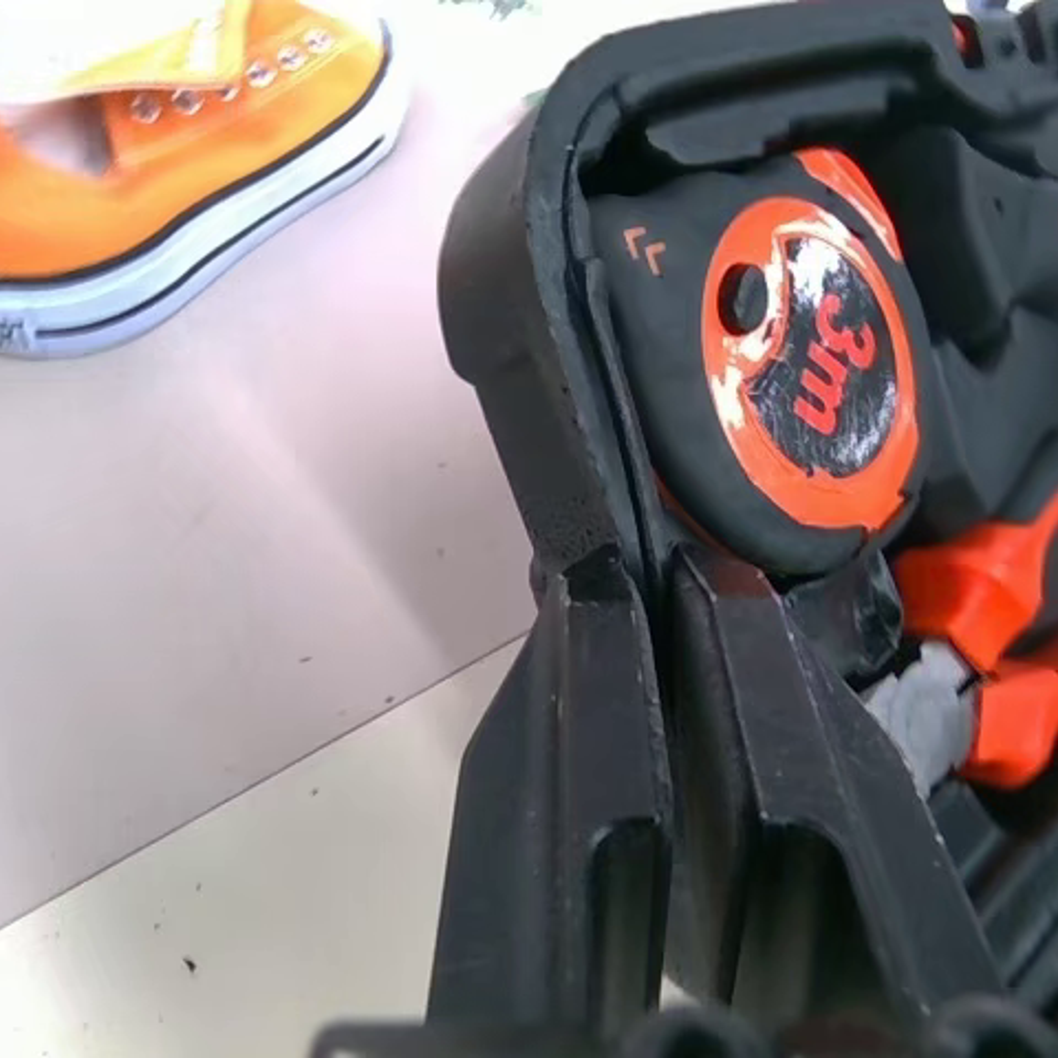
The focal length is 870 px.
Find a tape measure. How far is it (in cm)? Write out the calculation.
Location: (765, 309)
Opposite edges: (734, 175), (828, 569)
Apparent size = √((828 - 734)² + (569 - 175)²) = 405 px
True size ≈ 5.3 cm
Distance = focal length · true size / apparent size = 870 · 5.3 / 405 = 11.4 cm
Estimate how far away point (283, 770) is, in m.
0.184
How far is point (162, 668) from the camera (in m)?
0.192
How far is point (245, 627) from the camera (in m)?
0.198
